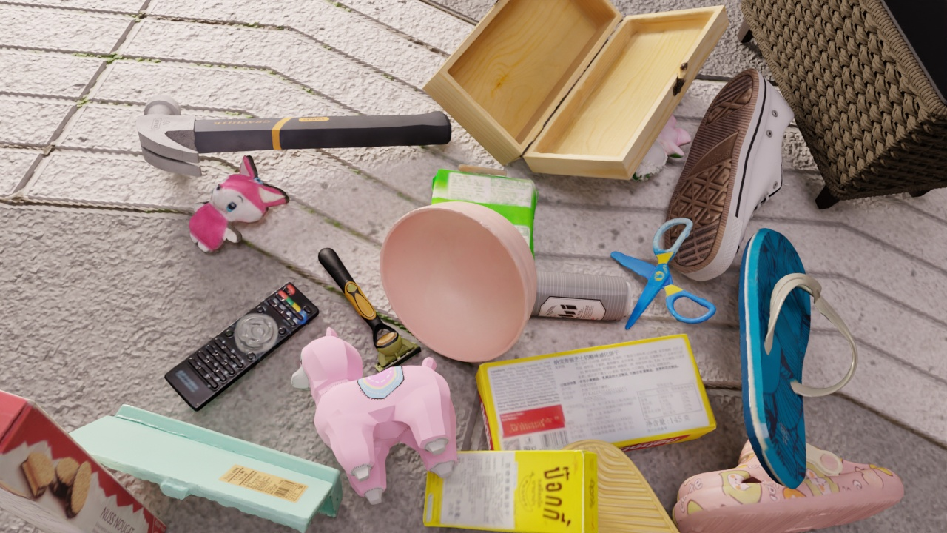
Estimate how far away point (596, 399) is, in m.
0.592
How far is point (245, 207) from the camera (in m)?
0.645
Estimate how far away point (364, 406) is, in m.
0.536
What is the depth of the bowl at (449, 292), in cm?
61.6
